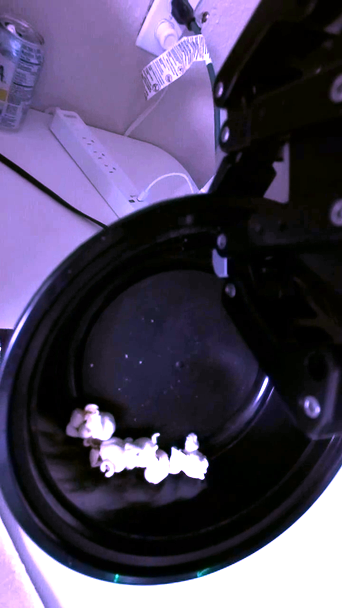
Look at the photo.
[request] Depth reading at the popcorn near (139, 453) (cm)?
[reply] The depth is 18.2 centimeters.
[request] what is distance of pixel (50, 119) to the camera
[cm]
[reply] 58.4 centimeters from the camera.
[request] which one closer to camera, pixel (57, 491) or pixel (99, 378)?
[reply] That would be pixel (57, 491).
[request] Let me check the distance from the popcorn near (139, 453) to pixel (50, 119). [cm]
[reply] ~58.7 centimeters
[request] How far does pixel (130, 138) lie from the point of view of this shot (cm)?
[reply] 72.4 centimeters or so.
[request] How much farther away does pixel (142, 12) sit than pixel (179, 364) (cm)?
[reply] It's 33.7 centimeters farther away.
